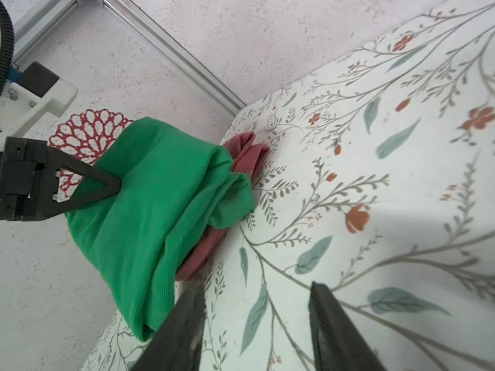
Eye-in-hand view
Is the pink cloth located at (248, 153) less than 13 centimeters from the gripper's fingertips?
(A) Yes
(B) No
B
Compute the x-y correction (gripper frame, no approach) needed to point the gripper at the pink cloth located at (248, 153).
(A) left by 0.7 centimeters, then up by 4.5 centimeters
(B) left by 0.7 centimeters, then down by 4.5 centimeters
B
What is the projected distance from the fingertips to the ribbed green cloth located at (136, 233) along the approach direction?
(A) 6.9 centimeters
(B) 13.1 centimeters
B
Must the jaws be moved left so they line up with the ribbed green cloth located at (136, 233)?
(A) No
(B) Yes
B
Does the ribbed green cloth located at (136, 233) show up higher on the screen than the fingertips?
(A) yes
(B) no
A
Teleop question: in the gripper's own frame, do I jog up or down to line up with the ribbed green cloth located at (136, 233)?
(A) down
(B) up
A
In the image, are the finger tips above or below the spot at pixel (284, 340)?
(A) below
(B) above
B
